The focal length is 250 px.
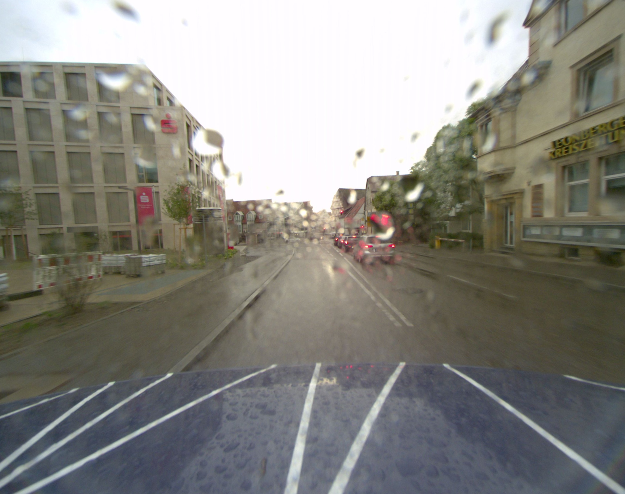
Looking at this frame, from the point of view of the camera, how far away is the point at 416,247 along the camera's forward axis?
23.1 m

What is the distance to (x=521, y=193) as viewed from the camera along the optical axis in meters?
10.9

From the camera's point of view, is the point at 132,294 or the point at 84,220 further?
the point at 84,220

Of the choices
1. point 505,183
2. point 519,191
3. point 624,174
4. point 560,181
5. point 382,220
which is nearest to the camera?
point 624,174

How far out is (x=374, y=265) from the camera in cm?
1209

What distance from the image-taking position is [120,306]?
20.5ft

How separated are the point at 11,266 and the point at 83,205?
12.9m

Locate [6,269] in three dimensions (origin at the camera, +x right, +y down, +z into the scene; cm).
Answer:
(-1528, 112, 1291)

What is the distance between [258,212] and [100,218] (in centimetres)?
5179

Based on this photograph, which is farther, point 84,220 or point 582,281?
point 84,220

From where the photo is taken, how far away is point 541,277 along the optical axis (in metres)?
7.78

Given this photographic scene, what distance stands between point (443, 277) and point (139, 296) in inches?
377

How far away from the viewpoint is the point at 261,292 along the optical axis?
23.5ft

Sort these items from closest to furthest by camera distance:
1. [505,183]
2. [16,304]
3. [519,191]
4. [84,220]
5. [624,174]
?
[16,304], [624,174], [519,191], [505,183], [84,220]

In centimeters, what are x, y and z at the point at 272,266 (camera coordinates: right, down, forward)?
(-208, 103, 1323)

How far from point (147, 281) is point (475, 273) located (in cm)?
1241

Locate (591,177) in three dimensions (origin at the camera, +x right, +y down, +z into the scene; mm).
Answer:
(9486, -2365, 8050)

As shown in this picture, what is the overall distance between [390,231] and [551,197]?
27.2 metres

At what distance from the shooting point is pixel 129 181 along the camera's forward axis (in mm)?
24327

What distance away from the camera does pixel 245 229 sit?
244 ft

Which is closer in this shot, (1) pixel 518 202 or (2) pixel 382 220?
(1) pixel 518 202

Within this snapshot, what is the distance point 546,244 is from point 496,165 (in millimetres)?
4337

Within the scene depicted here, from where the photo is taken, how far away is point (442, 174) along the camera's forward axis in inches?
731
